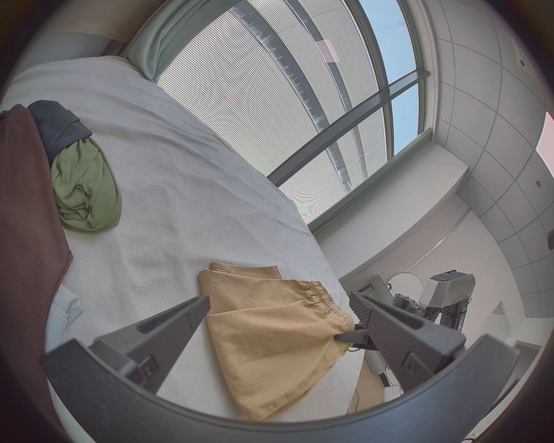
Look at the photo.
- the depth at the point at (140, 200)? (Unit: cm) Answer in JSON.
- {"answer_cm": 19.6}
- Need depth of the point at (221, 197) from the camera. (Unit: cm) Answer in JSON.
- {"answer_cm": 43.2}
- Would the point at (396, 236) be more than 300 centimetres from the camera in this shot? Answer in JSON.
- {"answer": false}
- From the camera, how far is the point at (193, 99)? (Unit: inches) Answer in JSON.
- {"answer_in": 28.7}
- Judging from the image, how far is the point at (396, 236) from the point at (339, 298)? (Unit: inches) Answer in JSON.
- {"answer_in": 59.7}
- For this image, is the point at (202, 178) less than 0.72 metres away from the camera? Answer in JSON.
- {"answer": true}
